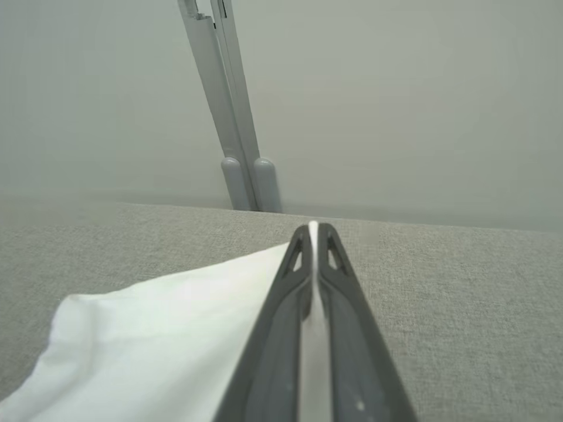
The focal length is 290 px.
Which would the camera see as farther away: point (x=108, y=187) or point (x=511, y=148)? Answer in a sentence.
Answer:
In this photo, of point (x=108, y=187) and point (x=511, y=148), the more distant one is point (x=108, y=187).
Which would the camera see as farther away: point (x=373, y=91) or point (x=307, y=140)? Answer in a sentence.
Answer:
In this photo, of point (x=373, y=91) and point (x=307, y=140), the more distant one is point (x=307, y=140).
Which would the camera see as farther away: point (x=502, y=386) or point (x=227, y=94)? Answer in a sentence.
Answer:
In this photo, of point (x=502, y=386) and point (x=227, y=94), the more distant one is point (x=227, y=94).
